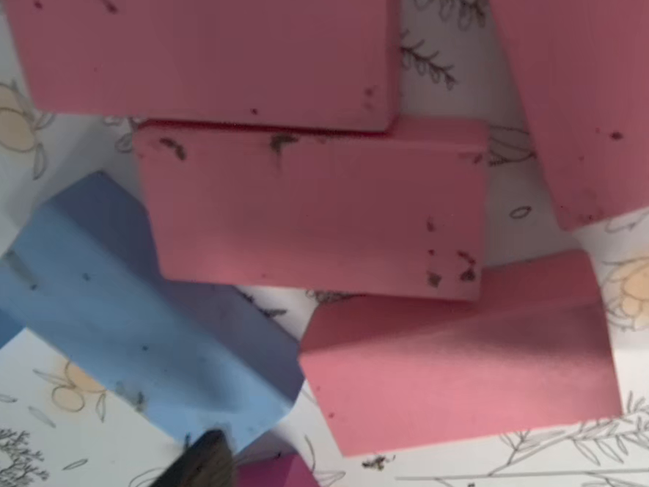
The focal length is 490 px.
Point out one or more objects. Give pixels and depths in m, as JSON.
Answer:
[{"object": "pink blocks", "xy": [200, 23], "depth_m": 0.077}, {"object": "blue blocks", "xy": [139, 312], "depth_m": 0.109}]

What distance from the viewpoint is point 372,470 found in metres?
0.14

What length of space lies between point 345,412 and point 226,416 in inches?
1.02

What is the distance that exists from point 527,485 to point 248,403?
7.3 cm

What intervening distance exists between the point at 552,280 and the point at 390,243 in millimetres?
32

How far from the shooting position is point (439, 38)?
0.08 meters

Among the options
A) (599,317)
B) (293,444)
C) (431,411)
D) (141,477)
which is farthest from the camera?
(141,477)

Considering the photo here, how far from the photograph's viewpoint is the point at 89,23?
0.270 feet

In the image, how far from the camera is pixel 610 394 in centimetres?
9.0

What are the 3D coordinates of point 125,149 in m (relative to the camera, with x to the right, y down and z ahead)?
(-0.039, -0.019, 0.111)

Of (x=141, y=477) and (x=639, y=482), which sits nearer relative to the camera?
(x=639, y=482)

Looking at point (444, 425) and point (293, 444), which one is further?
point (293, 444)

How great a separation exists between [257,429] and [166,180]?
5.5 cm

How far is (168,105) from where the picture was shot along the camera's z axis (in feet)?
0.28

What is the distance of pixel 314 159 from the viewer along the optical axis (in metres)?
0.08

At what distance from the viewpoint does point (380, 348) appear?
98 mm

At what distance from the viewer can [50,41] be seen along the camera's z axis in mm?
86

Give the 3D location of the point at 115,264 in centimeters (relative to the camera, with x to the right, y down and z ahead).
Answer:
(-3.7, 0.3, 10.6)
